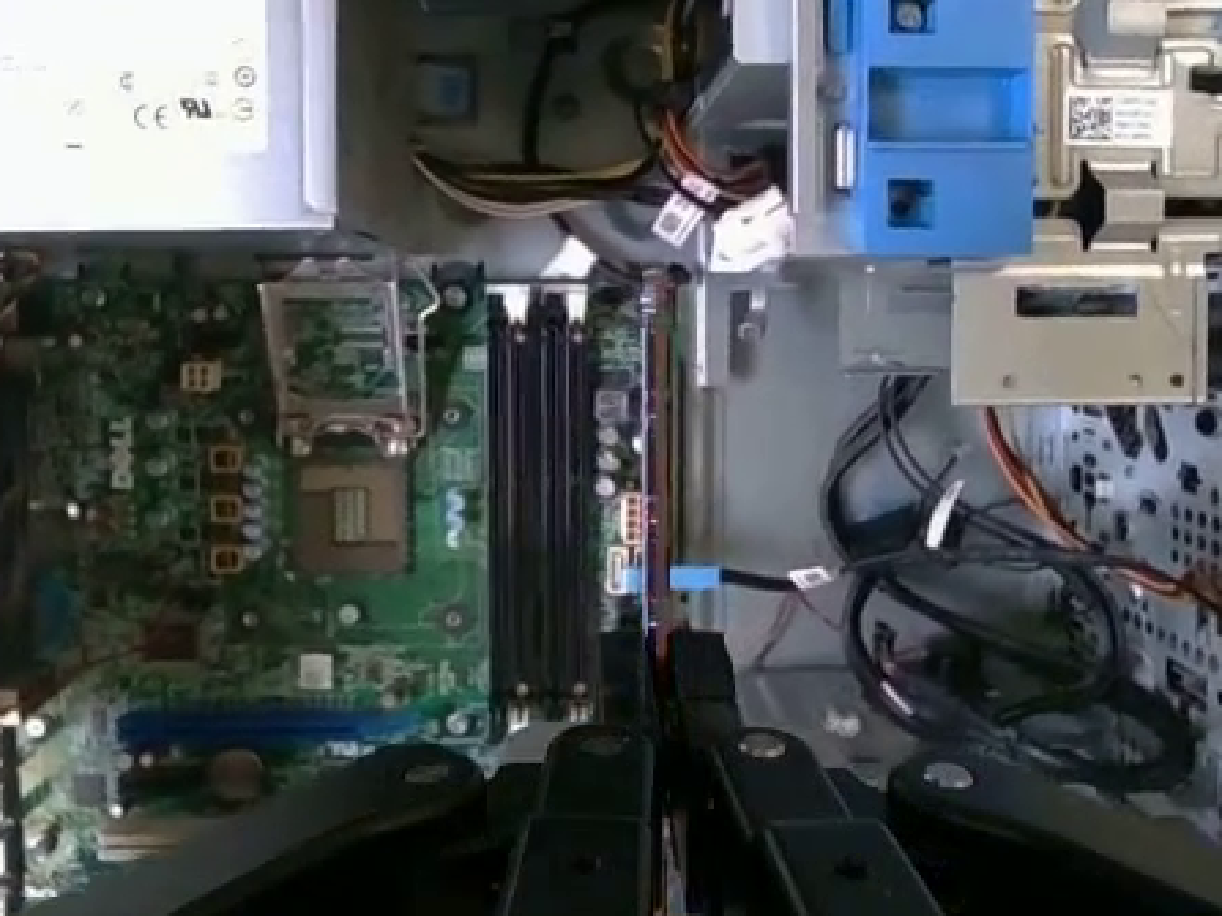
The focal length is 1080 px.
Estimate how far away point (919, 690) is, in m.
0.349
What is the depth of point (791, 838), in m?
0.094
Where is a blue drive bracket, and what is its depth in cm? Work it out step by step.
Pixel: (933, 1)
Edge pixels: (848, 72), (1032, 72)
Size in pixels = 1032 − 848 = 184 px
Physical size ≈ 4.1 cm
Depth = focal length × physical size / size in pixels = 1080 × 4.1 / 184 = 24.1 cm
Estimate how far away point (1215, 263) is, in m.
0.253
